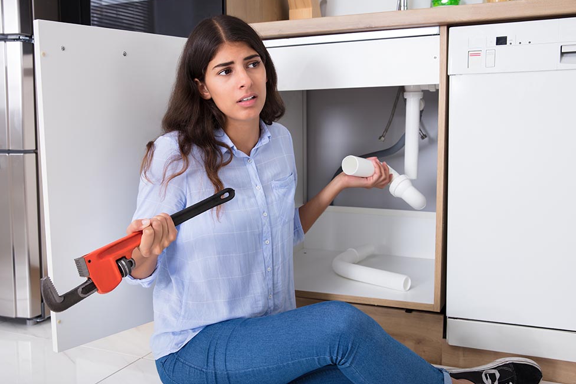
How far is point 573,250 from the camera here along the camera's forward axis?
1.20m

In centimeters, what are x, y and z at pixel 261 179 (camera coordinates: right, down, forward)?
(-6, -3, 116)

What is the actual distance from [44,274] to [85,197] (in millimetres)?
739

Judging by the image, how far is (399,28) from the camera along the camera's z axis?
4.26ft

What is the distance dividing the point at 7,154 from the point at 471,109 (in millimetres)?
1305

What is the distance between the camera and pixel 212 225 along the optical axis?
41.8 inches

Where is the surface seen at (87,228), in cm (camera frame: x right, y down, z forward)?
(-40, 7, 111)

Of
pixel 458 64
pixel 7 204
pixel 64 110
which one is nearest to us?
pixel 64 110

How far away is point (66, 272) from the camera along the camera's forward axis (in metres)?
1.08

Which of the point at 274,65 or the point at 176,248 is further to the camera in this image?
the point at 274,65

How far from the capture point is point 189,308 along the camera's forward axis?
3.46ft

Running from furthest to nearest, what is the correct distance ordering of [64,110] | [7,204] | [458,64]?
[7,204], [458,64], [64,110]

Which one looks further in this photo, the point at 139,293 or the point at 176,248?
the point at 139,293

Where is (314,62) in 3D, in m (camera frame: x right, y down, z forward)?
(0.07, -0.32, 1.39)

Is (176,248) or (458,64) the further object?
(458,64)

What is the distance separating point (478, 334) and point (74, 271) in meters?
0.90

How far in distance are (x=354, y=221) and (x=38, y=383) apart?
1.08 metres

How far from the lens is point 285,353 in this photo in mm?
964

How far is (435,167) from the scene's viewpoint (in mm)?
1859

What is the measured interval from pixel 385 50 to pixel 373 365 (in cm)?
73

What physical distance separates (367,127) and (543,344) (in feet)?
3.06

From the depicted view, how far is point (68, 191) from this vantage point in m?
1.07

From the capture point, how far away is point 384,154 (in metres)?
1.88
